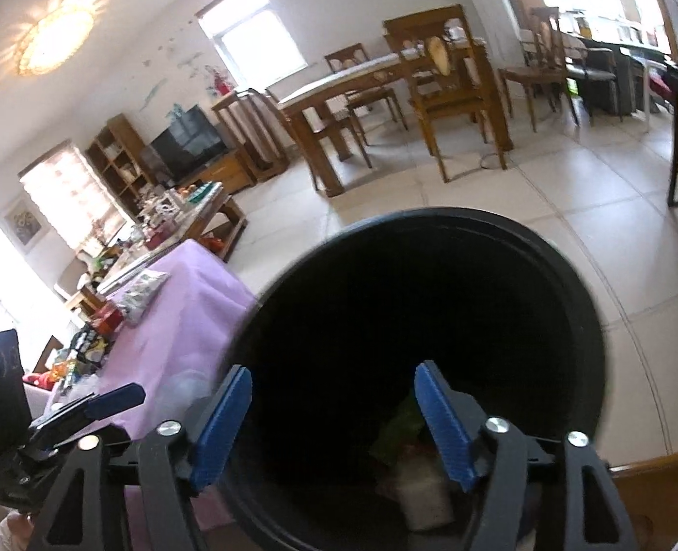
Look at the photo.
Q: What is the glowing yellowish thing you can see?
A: It's a ceiling light that is switched on.
Q: Please report the distance between the lens and the point at (302, 228). Report lengths in centimeters.
A: 199 cm
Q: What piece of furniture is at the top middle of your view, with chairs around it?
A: A wooden dining table
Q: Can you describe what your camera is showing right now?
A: My gripper is over a dark round container with a few bits of something inside, in a bright tiled room with wooden furniture, a television and a table under a purple cloth.
Q: Camera distance of the point at (419, 205) in centimeters?
A: 157 cm
Q: Where along the depth axis is the point at (141, 268), counting from the camera in centimeters?
A: 193 cm
